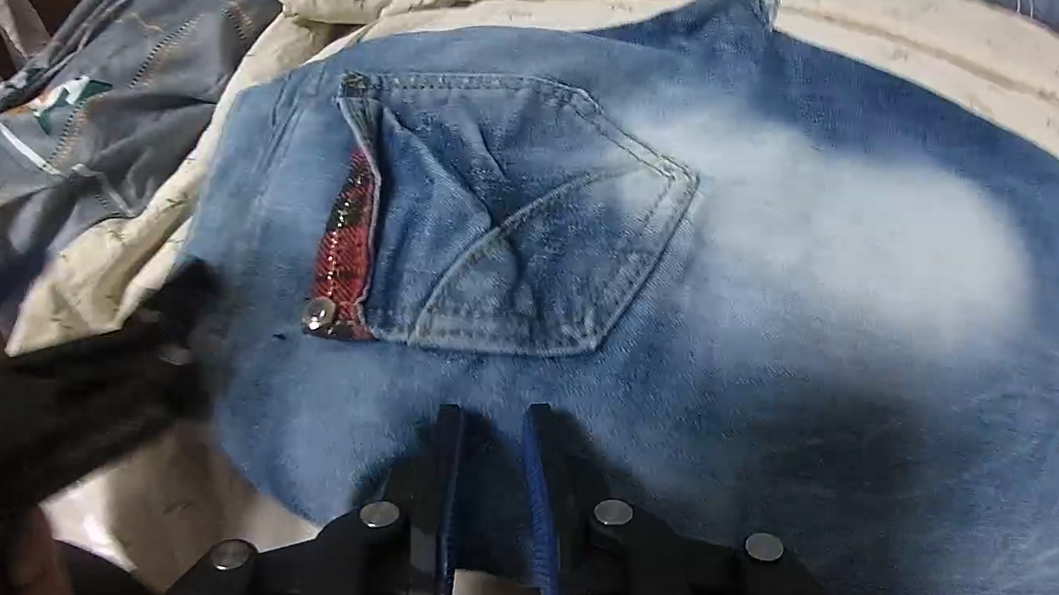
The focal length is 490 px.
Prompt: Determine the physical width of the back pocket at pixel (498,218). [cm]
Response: 9.9 cm

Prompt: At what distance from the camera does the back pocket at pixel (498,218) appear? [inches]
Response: 5.4 in

